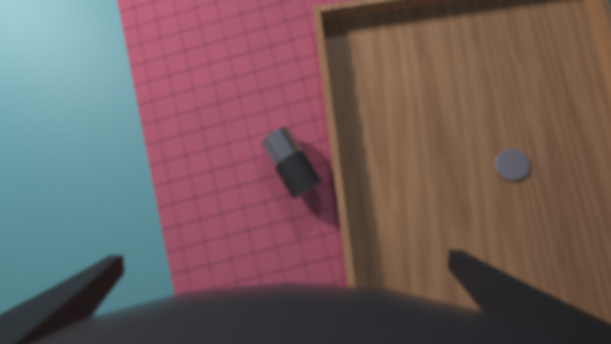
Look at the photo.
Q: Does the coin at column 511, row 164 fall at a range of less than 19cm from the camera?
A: No.
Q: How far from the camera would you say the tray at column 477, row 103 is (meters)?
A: ~0.324m.
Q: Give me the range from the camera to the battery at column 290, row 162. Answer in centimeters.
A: ~29.8cm.
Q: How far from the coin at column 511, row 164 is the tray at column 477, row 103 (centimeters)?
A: ~5.3cm.
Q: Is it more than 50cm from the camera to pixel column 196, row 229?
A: No.
